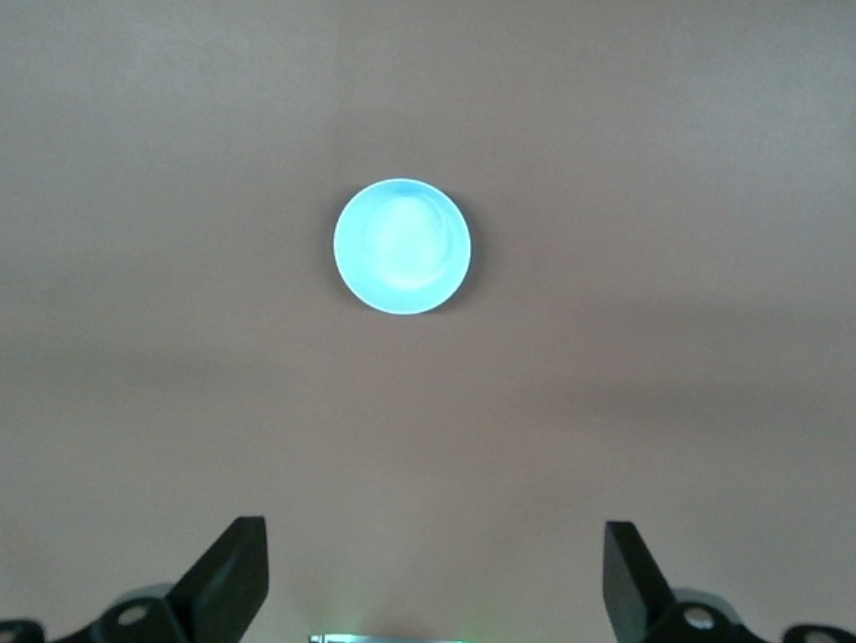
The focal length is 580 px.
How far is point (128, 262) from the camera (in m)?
0.544
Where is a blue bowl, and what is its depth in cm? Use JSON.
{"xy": [402, 247], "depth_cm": 54.3}
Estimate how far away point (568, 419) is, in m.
0.599
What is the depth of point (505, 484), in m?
0.619
